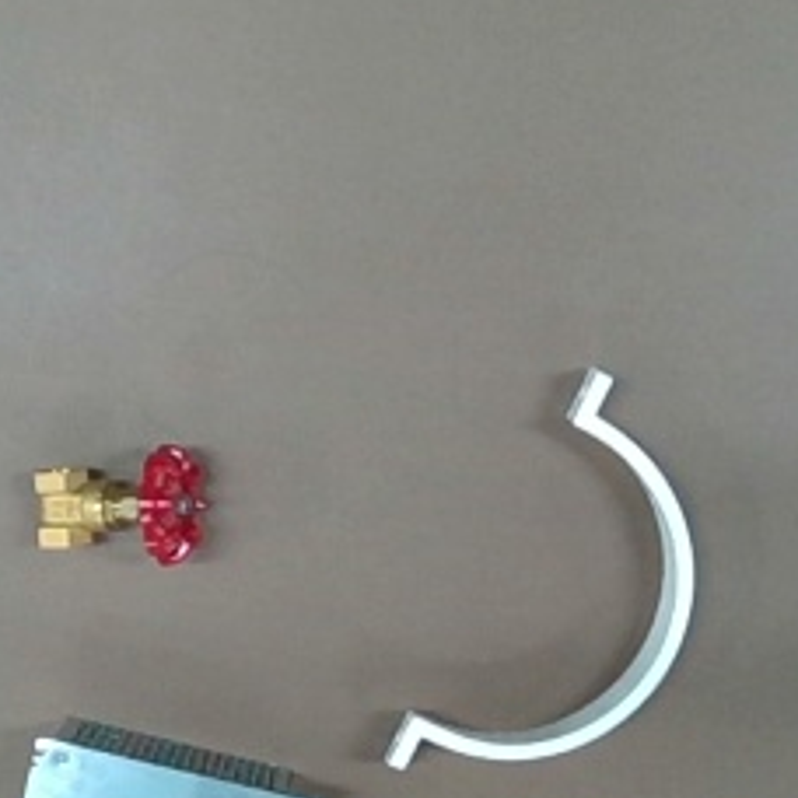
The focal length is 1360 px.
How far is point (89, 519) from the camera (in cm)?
59.6
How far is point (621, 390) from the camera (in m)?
0.608
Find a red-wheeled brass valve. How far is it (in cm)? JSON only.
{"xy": [89, 505], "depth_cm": 59.5}
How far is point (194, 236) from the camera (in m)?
0.601
